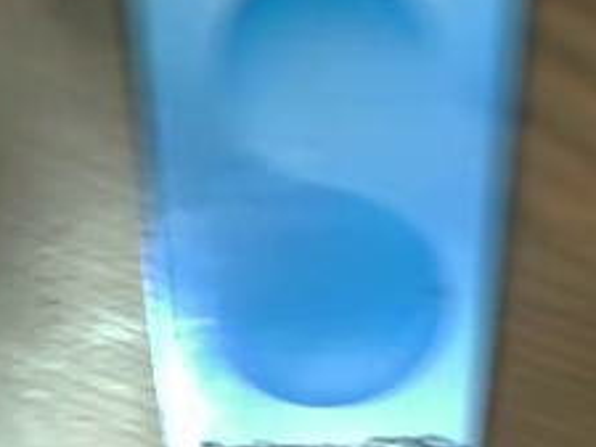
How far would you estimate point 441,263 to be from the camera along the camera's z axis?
186 mm

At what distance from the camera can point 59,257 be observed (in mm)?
194

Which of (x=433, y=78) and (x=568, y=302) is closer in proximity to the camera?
(x=433, y=78)

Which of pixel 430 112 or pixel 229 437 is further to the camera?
pixel 229 437

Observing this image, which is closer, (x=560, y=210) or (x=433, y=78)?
(x=433, y=78)

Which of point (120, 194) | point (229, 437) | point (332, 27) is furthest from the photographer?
point (229, 437)

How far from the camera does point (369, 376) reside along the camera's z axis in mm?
199

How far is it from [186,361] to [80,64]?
71 mm

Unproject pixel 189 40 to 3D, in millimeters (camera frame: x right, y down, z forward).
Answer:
(-20, -35, 168)

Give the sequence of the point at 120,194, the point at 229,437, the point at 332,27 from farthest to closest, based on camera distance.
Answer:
the point at 229,437
the point at 120,194
the point at 332,27

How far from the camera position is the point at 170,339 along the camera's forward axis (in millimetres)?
203

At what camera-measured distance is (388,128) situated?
173 millimetres

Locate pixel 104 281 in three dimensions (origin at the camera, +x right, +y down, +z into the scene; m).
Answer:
(-0.043, 0.013, 0.197)

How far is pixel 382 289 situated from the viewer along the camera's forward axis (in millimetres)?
190

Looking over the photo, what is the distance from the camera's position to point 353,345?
19.6 cm

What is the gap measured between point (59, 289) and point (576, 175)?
4.64 inches

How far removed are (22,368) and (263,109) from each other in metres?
0.088

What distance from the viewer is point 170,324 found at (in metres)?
0.200

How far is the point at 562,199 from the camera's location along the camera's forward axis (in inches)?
7.39

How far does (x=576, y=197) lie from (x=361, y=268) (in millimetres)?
50

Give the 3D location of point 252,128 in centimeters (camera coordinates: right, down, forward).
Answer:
(-0.9, -1.9, 17.5)

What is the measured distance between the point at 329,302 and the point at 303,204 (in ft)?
0.080

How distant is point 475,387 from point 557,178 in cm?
5.6
